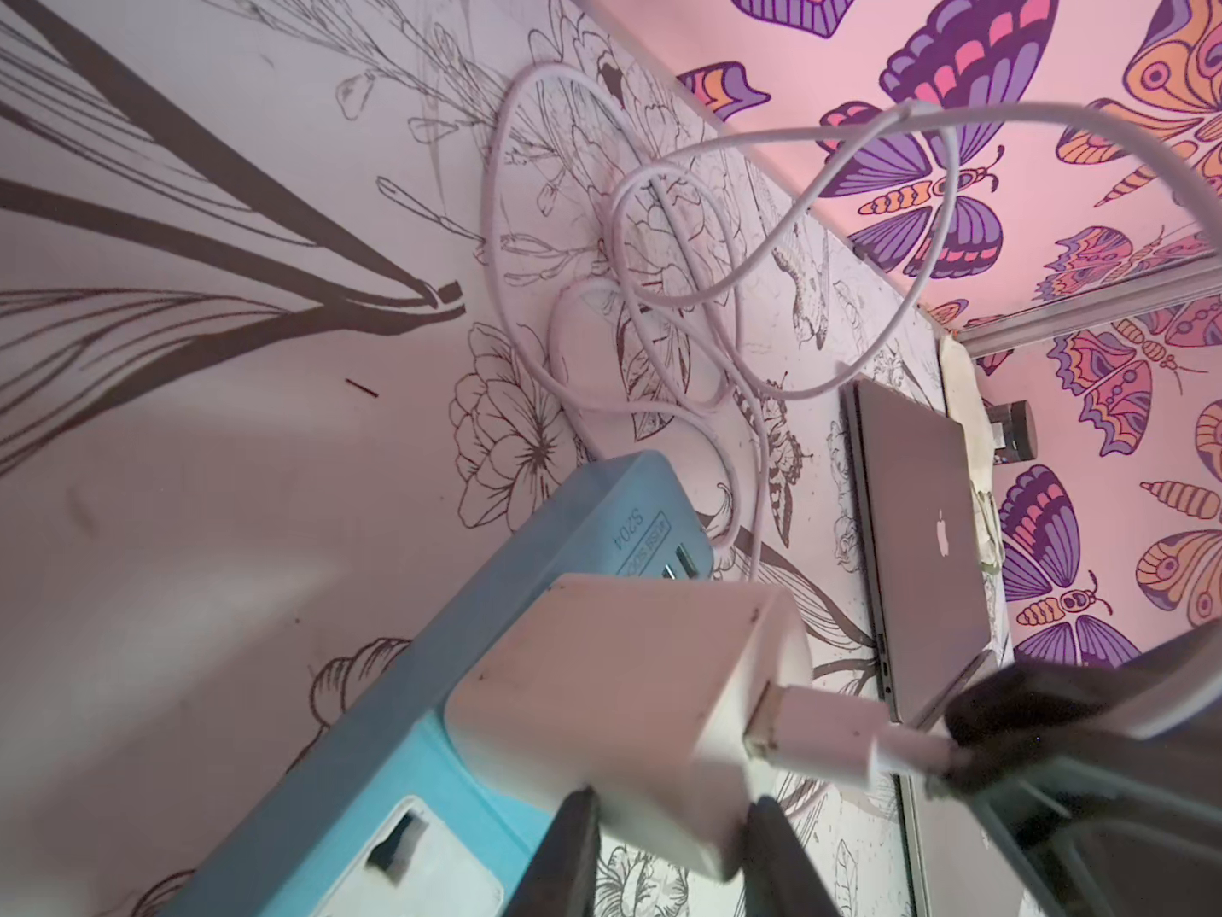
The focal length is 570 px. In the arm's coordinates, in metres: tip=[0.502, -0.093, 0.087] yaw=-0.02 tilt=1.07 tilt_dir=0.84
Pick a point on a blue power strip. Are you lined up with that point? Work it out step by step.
Blue power strip: pixel (616, 524)
Spot straight below the gripper: (672, 828)
Error right in the picture ≈ 0.028 m, after correcting for the viewing angle (in raw pixels, the point is left of the landing spot)
Error up in the picture ≈ 0.060 m
Picture right, in the arm's axes = (cos(yaw), sin(yaw)) = (cos(-0.02), sin(-0.02)) = (1.000, -0.020)
Picture up, in the arm's axes = (-sin(yaw), cos(yaw)) = (0.020, 1.000)
Move = error right × picture right + error up × picture up = 0.028 × (1.000, -0.020) + 0.060 × (0.020, 1.000) = (0.029, 0.059) m
New position = tip + move = (0.502, -0.093) + (0.029, 0.059) = (0.531, -0.034) m
Length of the move = √(0.029² + 0.059²) = 0.066 m
Lined up (within 0.02 m)? 0.066 ≥ 0.02, so no
